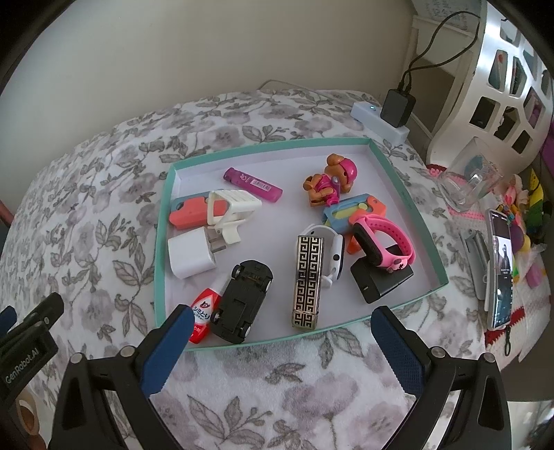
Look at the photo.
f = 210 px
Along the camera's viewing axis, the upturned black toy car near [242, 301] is 17.4 centimetres out.
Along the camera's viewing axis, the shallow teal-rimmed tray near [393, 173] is 24.5 centimetres out.
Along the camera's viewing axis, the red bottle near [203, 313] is 17.4 centimetres out.
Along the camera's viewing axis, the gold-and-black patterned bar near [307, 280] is 17.2 centimetres out.
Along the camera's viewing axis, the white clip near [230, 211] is 18.5 centimetres out.
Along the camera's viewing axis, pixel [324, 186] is 22.5 centimetres out.
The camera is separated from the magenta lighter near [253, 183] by 25.1 centimetres.
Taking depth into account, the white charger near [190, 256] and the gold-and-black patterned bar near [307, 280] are 11.1 centimetres apart.
